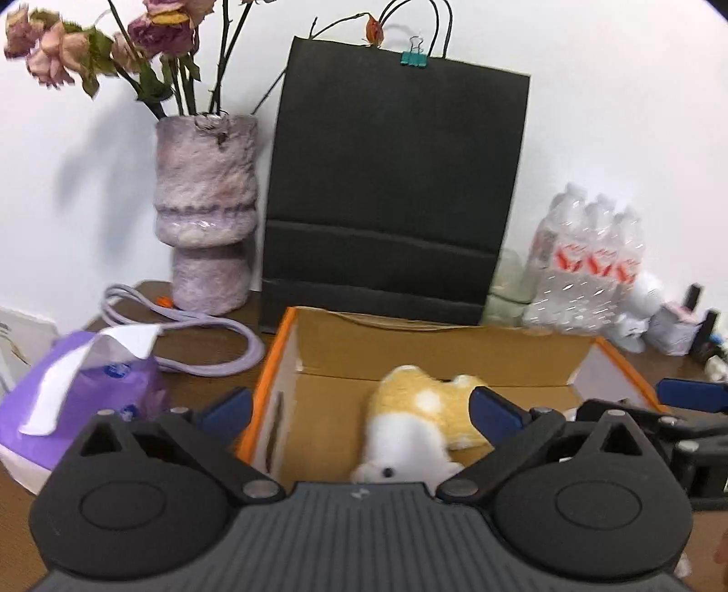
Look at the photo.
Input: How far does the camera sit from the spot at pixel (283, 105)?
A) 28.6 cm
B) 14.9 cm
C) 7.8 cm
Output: A)
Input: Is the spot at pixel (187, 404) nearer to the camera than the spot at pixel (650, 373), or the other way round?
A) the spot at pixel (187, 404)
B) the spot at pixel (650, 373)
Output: A)
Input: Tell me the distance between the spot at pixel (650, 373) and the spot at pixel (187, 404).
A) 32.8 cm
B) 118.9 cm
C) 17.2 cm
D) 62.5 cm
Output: D)
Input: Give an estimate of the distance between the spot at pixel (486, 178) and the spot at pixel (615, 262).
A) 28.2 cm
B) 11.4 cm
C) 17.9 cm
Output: A)
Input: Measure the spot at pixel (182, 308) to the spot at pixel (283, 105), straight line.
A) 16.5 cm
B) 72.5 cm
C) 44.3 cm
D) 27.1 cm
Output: D)
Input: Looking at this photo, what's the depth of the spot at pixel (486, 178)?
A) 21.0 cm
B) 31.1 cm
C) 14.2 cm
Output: B)
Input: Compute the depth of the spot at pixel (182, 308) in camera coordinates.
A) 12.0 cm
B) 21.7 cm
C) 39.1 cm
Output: C)
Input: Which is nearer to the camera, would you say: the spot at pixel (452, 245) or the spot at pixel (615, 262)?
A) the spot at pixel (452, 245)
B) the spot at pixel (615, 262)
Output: A)
